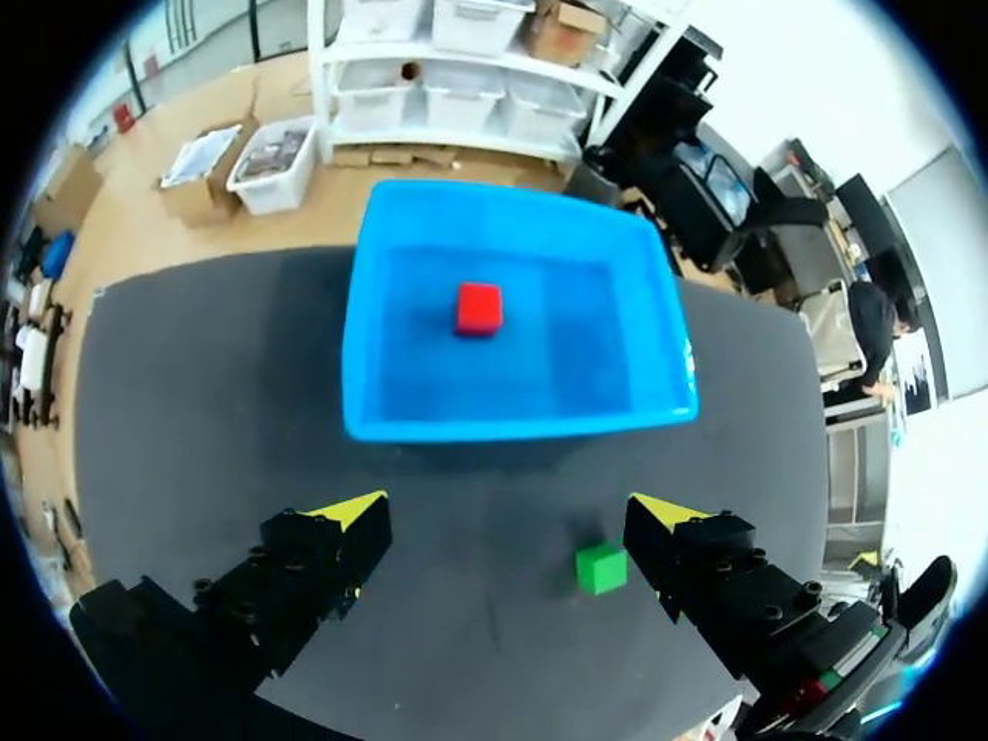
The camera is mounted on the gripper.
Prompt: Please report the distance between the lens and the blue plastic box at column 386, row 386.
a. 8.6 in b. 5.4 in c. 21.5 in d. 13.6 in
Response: a.

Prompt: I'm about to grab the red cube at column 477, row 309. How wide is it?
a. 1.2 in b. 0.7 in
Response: a.

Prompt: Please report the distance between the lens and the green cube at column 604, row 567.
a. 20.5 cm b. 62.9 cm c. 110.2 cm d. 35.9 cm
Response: a.

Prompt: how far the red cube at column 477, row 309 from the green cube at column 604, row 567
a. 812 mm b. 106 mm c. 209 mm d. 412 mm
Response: c.

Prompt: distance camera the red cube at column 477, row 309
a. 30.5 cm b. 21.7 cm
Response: b.

